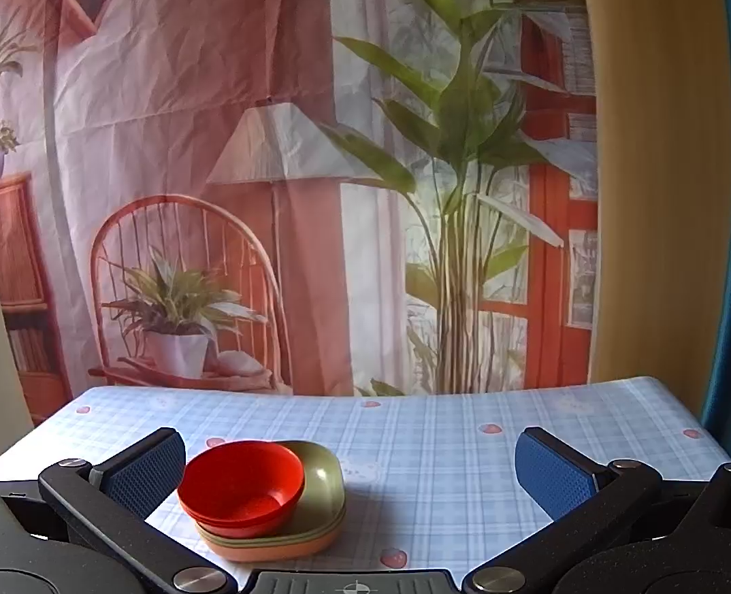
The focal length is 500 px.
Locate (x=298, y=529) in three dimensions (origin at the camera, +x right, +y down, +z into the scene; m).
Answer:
(-0.064, 0.223, 0.452)

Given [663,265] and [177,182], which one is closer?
[663,265]

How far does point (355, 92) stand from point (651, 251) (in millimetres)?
534

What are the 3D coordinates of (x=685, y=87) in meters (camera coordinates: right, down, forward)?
(0.512, -0.337, 0.647)

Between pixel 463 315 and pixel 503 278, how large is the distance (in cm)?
8.8

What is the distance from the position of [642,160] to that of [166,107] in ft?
2.624

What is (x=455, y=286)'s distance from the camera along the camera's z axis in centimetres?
79.8

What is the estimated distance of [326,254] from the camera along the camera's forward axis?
0.826m

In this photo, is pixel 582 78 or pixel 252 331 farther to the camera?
pixel 252 331

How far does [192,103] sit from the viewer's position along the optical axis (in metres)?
0.796

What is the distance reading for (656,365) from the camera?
780 mm

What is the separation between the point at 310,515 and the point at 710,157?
2.581 ft

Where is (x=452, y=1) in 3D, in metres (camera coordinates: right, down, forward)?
(0.135, -0.451, 0.675)

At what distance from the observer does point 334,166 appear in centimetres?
78.1

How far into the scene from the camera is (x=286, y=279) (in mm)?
851

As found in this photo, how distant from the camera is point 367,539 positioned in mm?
461

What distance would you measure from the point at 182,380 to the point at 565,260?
2.394ft

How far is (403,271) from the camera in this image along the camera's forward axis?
81.1 cm

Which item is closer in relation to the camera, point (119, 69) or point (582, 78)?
point (582, 78)

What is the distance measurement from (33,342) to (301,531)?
929mm

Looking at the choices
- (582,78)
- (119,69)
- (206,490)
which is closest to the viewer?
(206,490)

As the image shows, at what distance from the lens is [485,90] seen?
705mm

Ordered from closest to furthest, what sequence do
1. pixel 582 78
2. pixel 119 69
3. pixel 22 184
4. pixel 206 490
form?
1. pixel 206 490
2. pixel 582 78
3. pixel 119 69
4. pixel 22 184
